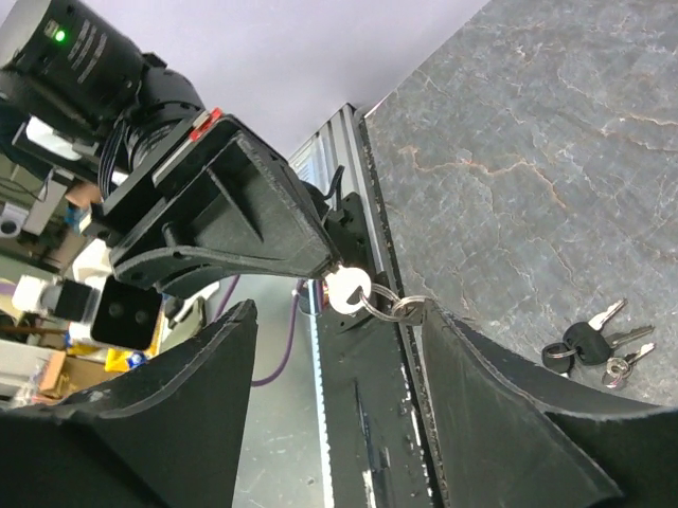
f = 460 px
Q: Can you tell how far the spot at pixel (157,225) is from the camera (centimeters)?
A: About 23.1 cm
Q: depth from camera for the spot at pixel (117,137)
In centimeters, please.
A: About 27.6 cm
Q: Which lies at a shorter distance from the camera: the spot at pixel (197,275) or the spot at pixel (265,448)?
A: The spot at pixel (197,275)
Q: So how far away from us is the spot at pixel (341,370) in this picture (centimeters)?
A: About 51.6 cm
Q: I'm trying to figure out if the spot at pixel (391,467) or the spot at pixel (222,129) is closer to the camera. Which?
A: The spot at pixel (222,129)
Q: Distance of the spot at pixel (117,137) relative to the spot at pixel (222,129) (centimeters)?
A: About 9.9 cm
